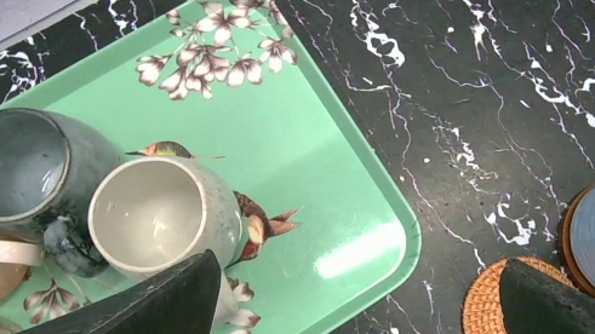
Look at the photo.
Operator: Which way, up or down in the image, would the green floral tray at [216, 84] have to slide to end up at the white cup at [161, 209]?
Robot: Down
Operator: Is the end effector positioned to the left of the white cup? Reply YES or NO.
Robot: NO
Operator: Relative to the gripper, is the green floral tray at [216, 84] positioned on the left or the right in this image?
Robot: Left
